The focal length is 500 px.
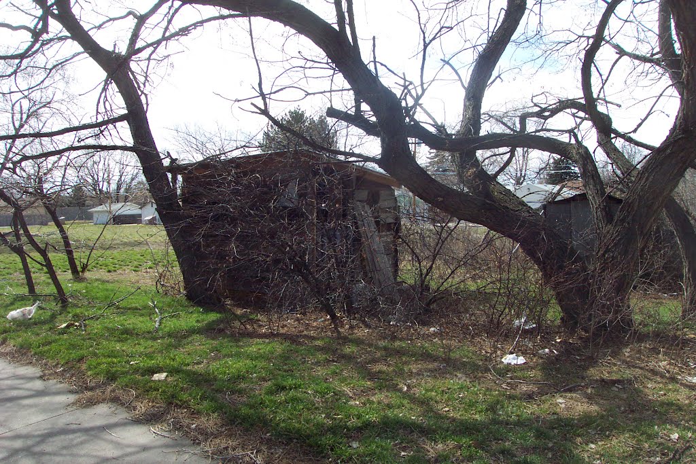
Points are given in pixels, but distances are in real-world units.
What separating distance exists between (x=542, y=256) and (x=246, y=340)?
12.9 ft

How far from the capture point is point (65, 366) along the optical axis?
537 centimetres

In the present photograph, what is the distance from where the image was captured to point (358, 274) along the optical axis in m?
7.26

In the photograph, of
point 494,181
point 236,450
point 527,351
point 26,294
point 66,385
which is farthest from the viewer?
point 26,294

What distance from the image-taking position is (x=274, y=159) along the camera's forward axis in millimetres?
7340

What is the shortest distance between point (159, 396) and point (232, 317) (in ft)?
10.4

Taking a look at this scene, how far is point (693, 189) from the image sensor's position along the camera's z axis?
519 inches

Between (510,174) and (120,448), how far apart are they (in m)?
7.19

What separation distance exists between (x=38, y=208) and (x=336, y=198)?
603 cm

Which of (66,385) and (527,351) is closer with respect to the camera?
(66,385)

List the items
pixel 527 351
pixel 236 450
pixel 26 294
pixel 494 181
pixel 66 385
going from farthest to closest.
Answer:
pixel 26 294, pixel 494 181, pixel 527 351, pixel 66 385, pixel 236 450

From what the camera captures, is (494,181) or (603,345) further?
(494,181)

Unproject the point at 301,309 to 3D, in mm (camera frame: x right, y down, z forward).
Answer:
(-687, 1144, 7332)

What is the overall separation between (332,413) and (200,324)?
382 cm

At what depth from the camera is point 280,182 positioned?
737 cm

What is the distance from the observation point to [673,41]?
6.88 m

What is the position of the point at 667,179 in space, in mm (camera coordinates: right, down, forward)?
(3687, -603, 5727)

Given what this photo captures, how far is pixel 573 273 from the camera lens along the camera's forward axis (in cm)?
603

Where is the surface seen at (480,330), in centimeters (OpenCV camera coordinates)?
(175, 130, 653)

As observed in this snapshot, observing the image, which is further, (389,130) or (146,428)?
(389,130)

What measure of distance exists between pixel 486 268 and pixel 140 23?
664 centimetres

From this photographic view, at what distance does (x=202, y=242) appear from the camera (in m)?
7.80

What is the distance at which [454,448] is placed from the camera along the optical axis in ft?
11.4
